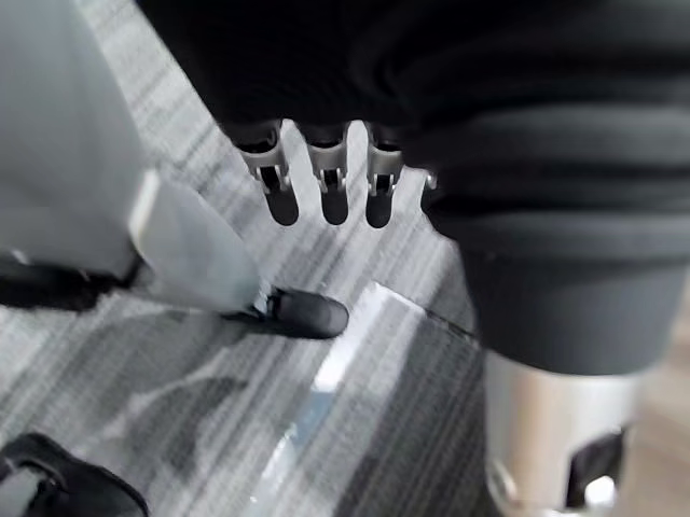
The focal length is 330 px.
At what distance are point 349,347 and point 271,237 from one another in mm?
219

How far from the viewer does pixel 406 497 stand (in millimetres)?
471

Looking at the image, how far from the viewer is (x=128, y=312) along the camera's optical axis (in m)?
0.49

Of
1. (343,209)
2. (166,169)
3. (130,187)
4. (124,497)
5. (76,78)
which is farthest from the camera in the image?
(166,169)

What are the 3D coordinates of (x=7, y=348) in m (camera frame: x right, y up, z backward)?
(-0.495, -0.114, -0.460)

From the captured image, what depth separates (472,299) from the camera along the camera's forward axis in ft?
0.24

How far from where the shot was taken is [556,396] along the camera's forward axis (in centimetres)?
6.4

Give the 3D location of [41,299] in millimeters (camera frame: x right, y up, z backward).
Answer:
(-157, -16, -164)

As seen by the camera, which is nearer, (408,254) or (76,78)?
(76,78)

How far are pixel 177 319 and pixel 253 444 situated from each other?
21.5 centimetres

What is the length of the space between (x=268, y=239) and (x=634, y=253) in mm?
518

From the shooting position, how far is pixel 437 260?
55.2cm

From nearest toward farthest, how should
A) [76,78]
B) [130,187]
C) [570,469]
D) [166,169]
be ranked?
[570,469], [76,78], [130,187], [166,169]

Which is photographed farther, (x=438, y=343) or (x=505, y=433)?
(x=438, y=343)

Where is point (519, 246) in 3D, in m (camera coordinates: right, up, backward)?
(0.029, 0.004, -0.056)

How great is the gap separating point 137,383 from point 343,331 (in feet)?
1.00

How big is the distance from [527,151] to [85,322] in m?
0.61

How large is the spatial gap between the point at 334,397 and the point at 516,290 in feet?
1.55

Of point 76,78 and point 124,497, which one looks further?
point 124,497

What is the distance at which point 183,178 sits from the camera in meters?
0.54

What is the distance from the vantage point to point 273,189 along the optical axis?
150 mm

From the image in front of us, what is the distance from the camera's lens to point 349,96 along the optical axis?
0.07 metres

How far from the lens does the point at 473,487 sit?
483mm
